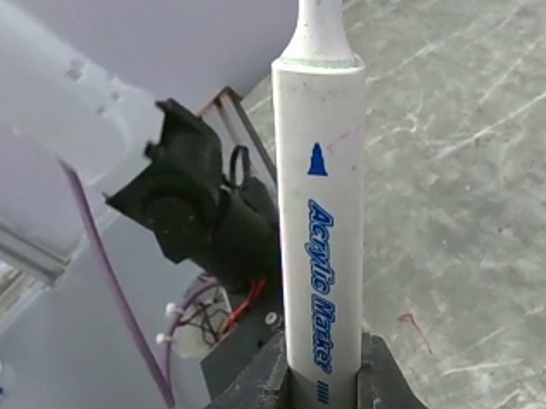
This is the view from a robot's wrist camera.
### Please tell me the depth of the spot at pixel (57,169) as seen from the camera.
~79.3 cm

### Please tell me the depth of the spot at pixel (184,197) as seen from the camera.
~49.1 cm

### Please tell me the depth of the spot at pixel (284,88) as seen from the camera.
~9.8 cm

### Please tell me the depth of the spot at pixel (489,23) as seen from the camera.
~55.7 cm

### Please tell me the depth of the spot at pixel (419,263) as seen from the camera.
~45.9 cm

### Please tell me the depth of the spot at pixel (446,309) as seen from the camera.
~41.9 cm

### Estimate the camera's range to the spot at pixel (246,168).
~65.4 cm

